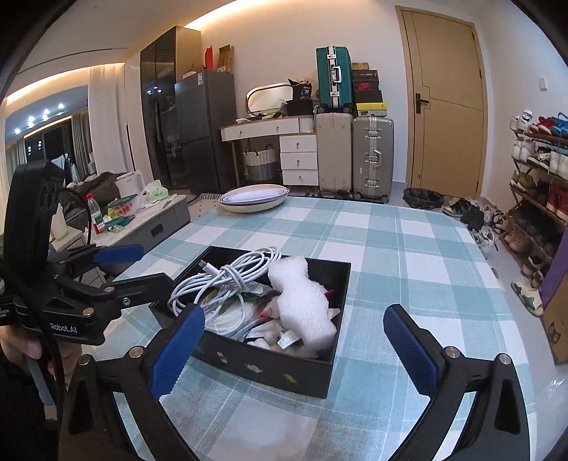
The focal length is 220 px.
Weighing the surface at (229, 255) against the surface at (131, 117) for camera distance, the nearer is the surface at (229, 255).
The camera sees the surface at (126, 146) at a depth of 2.37 metres.
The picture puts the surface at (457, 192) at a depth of 1.84 metres.
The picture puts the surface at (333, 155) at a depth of 1.71 metres.
